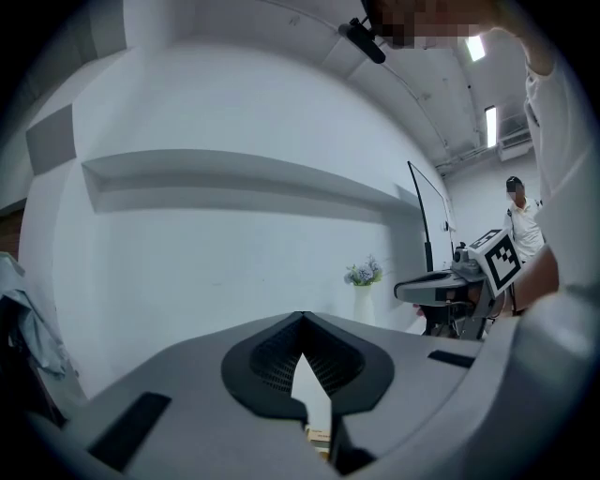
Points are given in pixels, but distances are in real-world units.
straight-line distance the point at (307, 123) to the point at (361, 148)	15.2 in
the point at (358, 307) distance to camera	20.1 in
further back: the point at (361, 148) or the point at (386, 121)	the point at (386, 121)
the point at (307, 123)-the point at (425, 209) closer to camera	the point at (307, 123)
